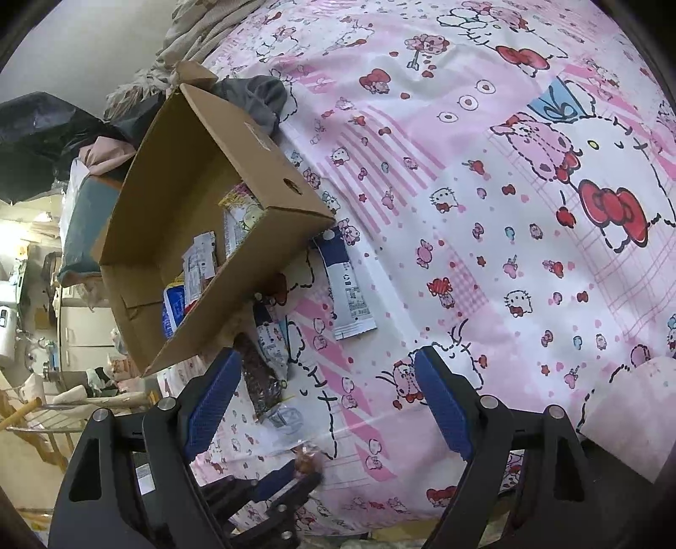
the depth at pixel x=300, y=148? Report lengths in inches. Roughly is fine. Leave out the unit.
Answer: 10
For my depth test, please say which of the blue-white sachet at x=347, y=291 and the cardboard box at x=292, y=210 is the farther object.
Answer: blue-white sachet
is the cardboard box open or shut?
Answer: open, tipped at an angle
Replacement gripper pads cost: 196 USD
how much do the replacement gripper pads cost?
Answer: The replacement gripper pads cost 196 USD.
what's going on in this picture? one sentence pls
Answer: A black gripper with blue pads is over a pink and white cartoon-print sheet, next to a cardboard box with small packets in and around it, with a cluttered room behind.
what is distance of pixel x=290, y=320 to the camera
Report lengths in inches. Roughly is fine. Leave out the unit.
Answer: 9
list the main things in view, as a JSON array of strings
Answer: ["cardboard box", "snack packets", "pink and white cartoon-print sheet", "dark grey cloth", "black plastic bag", "black gripper with blue pads"]
How far is pixel x=374, y=432 from me, looking through this camera? Report lengths in inches. Roughly is fine. Leave out the unit.
Answer: 7
